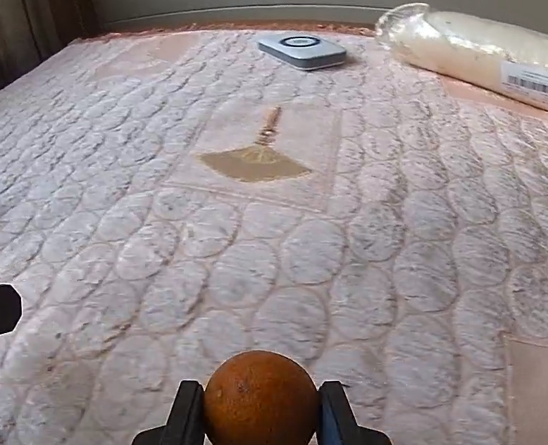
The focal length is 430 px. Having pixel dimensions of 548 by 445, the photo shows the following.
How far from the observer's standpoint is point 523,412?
0.138 metres

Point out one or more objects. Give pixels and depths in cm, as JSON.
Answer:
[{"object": "orange", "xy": [260, 408], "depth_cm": 10.0}]

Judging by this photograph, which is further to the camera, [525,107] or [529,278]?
[525,107]

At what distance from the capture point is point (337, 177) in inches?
10.34

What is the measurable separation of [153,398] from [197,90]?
29.8 centimetres

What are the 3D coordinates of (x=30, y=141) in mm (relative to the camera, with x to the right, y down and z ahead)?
(-219, -81, 348)

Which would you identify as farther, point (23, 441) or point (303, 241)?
point (303, 241)

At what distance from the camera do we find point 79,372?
0.164m

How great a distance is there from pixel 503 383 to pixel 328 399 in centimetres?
9.4

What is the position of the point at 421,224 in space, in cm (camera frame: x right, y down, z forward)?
(7.9, -0.1, 22.6)

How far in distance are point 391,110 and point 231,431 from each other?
0.292m

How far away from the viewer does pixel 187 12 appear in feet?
2.455

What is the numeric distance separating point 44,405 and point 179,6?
77.4 centimetres

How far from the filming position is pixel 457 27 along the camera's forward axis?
13.58 inches

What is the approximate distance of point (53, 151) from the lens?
0.325 meters

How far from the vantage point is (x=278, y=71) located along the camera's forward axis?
40.9cm

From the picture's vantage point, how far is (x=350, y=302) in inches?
7.38

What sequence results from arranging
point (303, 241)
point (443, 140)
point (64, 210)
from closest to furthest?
1. point (303, 241)
2. point (64, 210)
3. point (443, 140)
